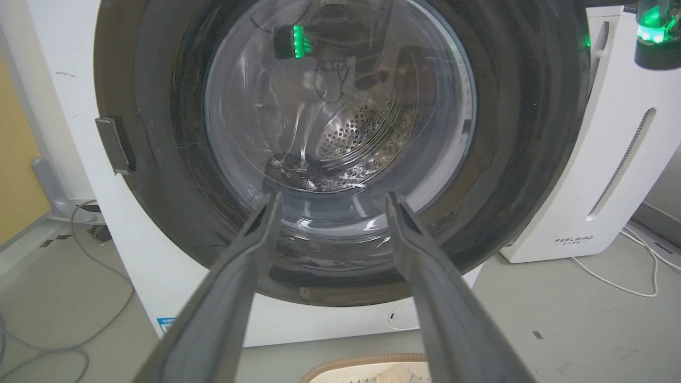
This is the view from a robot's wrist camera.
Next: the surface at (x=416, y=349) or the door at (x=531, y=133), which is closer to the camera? door at (x=531, y=133)
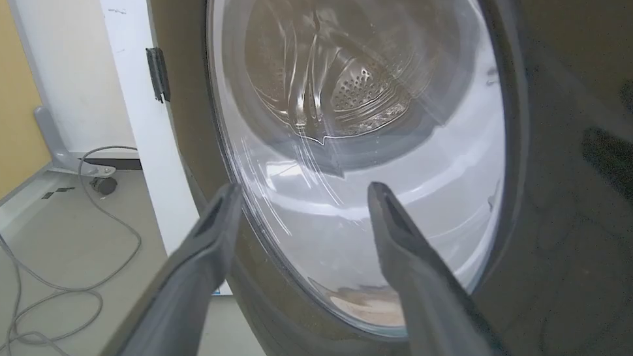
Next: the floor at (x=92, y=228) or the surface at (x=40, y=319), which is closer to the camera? surface at (x=40, y=319)
